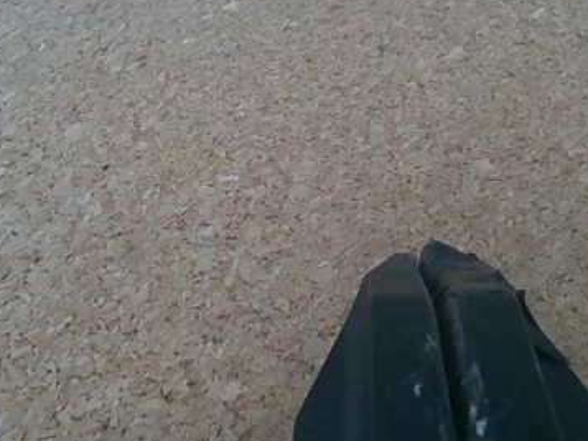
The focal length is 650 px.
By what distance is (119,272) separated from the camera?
4.76 inches

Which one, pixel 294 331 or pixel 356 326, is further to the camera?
pixel 294 331

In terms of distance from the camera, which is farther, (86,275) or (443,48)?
(443,48)

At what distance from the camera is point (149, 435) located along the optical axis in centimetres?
10.0

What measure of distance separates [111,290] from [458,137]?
0.237ft

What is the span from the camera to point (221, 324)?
11.0 cm

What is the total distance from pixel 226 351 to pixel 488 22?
3.92 inches

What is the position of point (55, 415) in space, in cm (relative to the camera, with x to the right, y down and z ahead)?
(-3.7, 3.1, 10.5)

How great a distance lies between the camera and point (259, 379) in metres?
0.10

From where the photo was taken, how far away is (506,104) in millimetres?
131

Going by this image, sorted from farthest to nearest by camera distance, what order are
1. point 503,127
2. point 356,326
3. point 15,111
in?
1. point 15,111
2. point 503,127
3. point 356,326

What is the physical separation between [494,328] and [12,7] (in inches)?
6.72

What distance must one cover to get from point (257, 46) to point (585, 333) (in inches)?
4.00

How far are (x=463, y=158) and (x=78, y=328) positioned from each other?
7.7 cm

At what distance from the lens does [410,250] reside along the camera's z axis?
0.11 meters

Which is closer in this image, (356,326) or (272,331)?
(356,326)

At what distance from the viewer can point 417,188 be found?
0.12m

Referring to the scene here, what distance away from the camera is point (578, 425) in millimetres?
63

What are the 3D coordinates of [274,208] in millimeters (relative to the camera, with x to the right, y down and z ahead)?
(-3, -2, 124)

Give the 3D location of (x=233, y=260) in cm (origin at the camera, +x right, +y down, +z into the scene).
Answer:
(-1.1, 0.7, 11.8)

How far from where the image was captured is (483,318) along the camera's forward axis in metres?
0.07

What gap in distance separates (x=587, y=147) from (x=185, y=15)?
0.11 meters

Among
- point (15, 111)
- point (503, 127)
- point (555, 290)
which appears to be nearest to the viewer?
point (555, 290)
